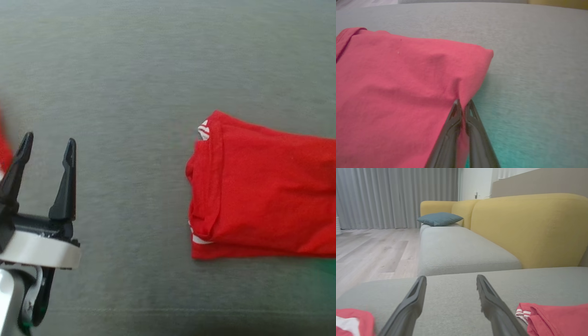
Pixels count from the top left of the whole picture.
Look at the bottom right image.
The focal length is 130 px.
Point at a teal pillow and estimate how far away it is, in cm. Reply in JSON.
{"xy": [439, 218], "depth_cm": 164.1}
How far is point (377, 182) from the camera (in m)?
2.985
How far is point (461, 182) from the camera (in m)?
2.991
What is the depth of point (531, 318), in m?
0.229
